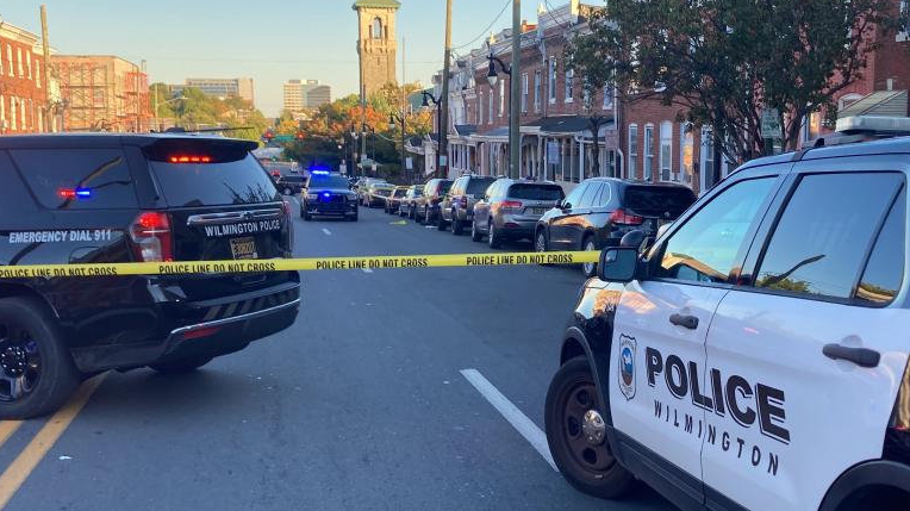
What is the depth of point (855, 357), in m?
3.07
